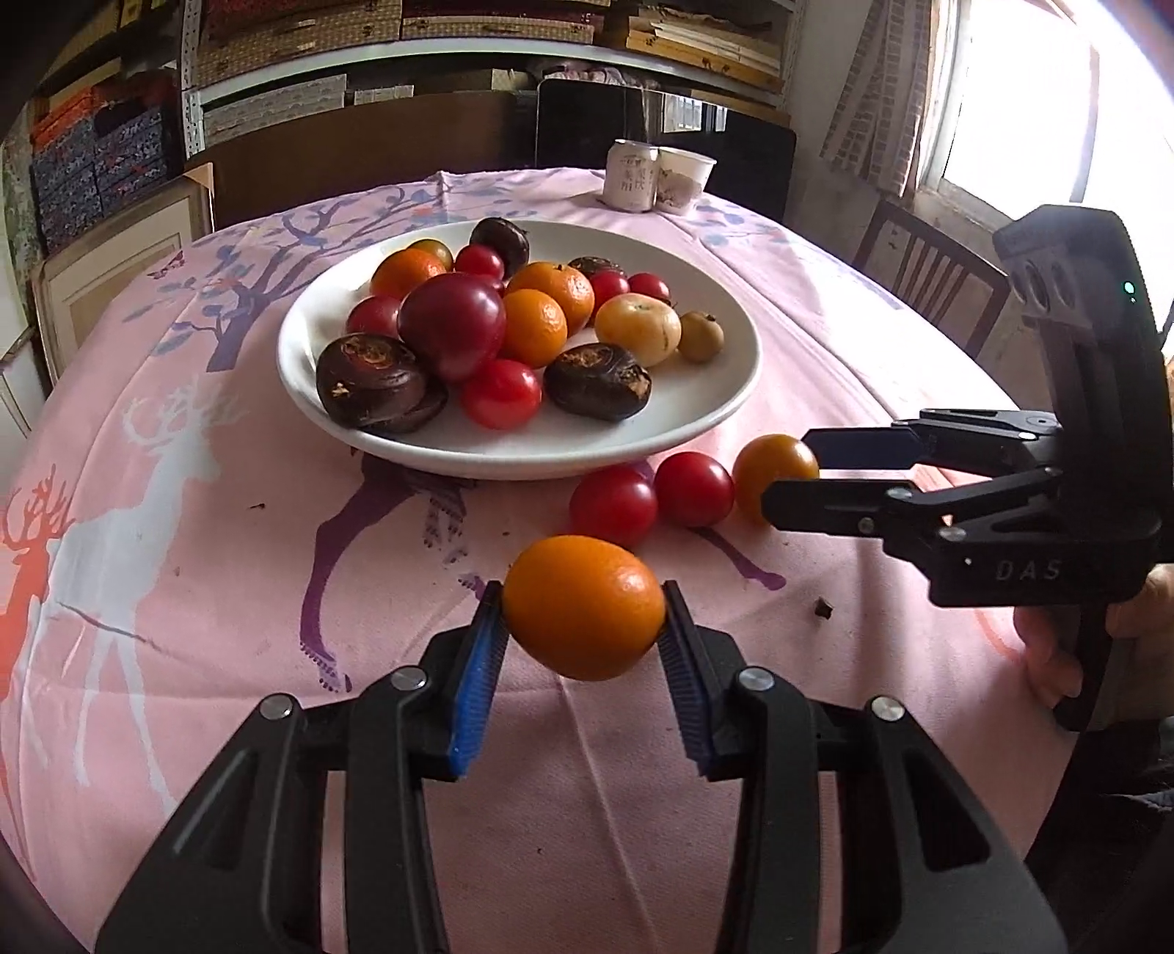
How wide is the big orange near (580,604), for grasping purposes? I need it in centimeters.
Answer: 3.8 centimeters
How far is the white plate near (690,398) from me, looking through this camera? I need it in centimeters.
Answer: 21.0 centimeters
